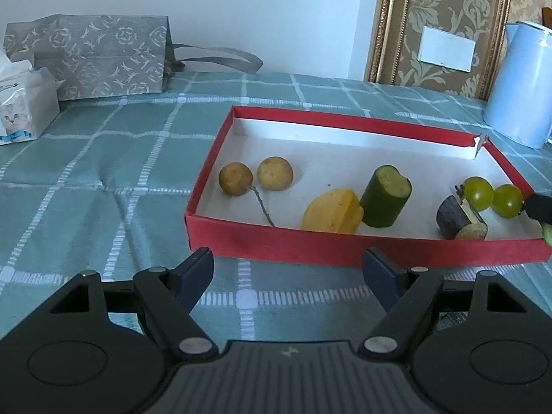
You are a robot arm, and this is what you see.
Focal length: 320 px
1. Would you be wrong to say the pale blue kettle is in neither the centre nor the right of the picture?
Yes.
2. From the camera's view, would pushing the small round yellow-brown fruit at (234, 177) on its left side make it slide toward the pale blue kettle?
Yes.
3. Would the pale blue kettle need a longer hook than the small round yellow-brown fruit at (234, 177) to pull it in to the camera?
Yes.
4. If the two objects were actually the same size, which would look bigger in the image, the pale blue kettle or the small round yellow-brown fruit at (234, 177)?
The small round yellow-brown fruit.
